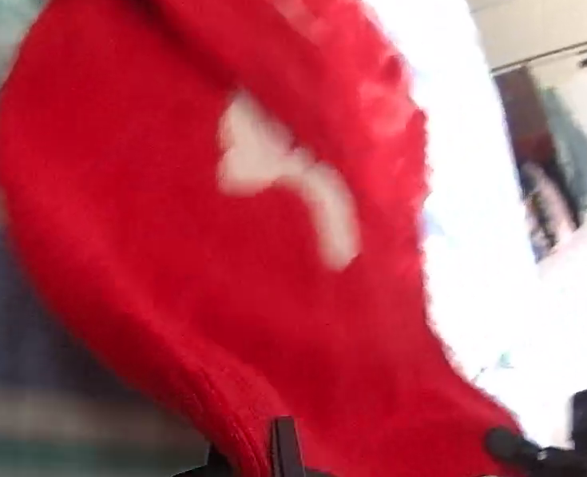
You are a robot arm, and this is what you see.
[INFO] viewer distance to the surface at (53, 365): 0.15 metres
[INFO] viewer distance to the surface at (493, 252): 0.69 metres
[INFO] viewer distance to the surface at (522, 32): 2.77 metres
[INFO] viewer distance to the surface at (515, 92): 2.06 metres
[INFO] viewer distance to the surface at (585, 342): 1.97 metres
